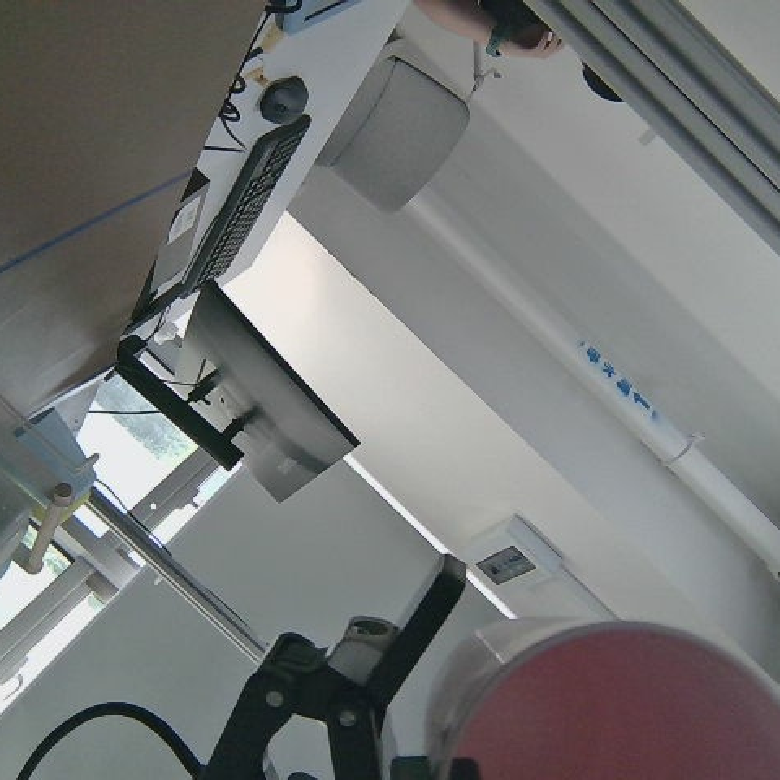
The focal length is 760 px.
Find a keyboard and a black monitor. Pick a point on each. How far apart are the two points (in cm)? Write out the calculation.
Keyboard: pixel (273, 150), depth ~ 125.0 cm
Black monitor: pixel (238, 398), depth ~ 122.8 cm
Difference across the image ~ 41.5 cm
Depth difference = 125.0 - 122.8 = 2.2 cm
Straight-line distance = sqrt(difference across the image**2 + depth difference**2) = sqrt(41.5**2 + 2.2**2) = 41.6 cm
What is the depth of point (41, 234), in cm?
64.5
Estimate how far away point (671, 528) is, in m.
2.601
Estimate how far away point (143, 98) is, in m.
0.605
